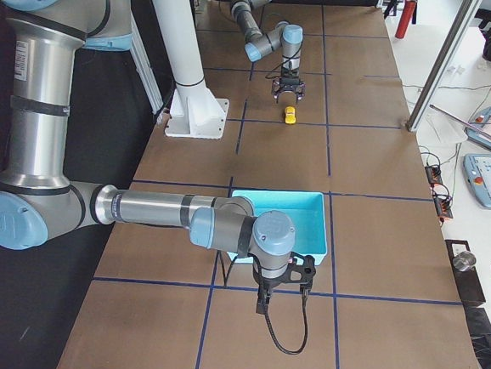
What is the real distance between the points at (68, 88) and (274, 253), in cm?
49.0
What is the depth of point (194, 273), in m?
1.051
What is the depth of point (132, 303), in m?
0.994
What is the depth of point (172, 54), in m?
1.181
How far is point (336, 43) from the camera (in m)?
1.870
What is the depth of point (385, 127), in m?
1.455
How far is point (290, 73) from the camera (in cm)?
129.9
